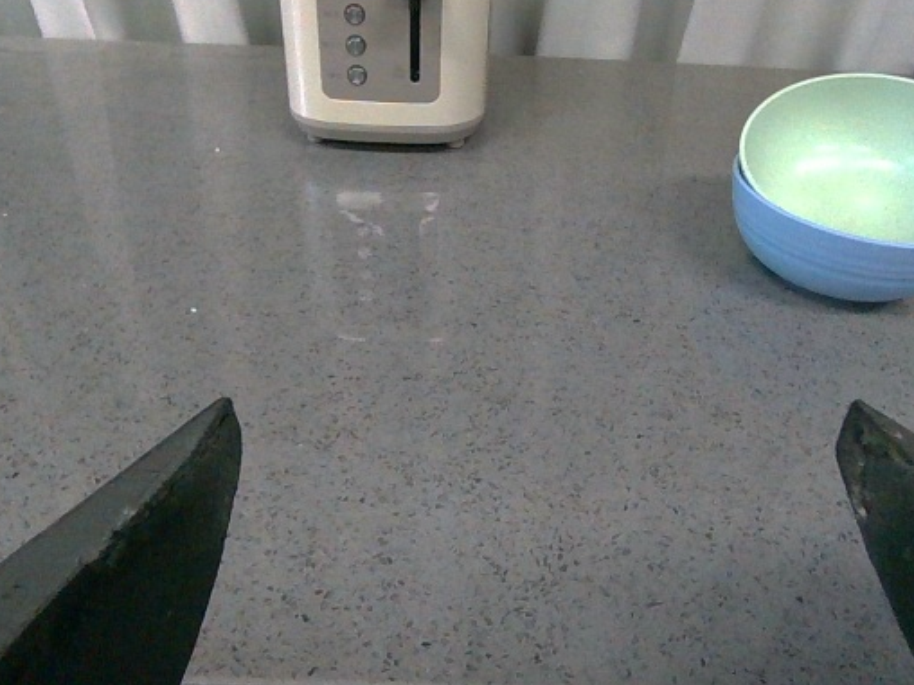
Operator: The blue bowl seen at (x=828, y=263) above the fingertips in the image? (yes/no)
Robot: Yes.
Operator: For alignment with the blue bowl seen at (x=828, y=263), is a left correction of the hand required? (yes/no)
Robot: No.
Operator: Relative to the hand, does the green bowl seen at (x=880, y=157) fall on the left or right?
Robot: Right.
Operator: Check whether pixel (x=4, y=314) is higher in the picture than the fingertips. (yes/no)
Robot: Yes.
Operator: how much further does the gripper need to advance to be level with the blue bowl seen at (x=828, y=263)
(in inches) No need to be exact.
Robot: About 9 inches.
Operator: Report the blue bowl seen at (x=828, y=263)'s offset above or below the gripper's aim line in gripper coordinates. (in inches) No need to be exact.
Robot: Down 4 inches.
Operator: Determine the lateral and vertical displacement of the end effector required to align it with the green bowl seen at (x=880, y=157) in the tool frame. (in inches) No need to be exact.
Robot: Right 10 inches, down 3 inches.
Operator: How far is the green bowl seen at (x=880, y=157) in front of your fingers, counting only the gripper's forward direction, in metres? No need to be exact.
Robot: About 0.33 metres.
